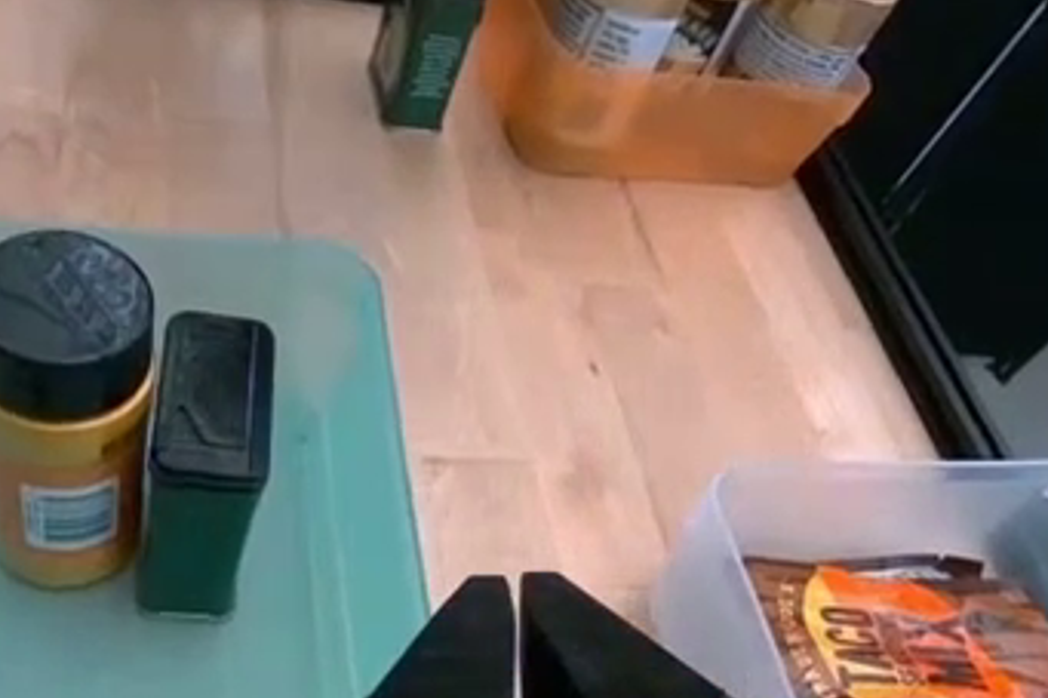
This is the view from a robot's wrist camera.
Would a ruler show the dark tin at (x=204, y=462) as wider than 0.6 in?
yes
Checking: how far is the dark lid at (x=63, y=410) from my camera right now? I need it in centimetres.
about 24.3 cm
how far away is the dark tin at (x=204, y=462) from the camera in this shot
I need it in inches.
about 10.1 in
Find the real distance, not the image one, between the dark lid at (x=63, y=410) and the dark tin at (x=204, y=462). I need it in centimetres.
about 3.7 cm
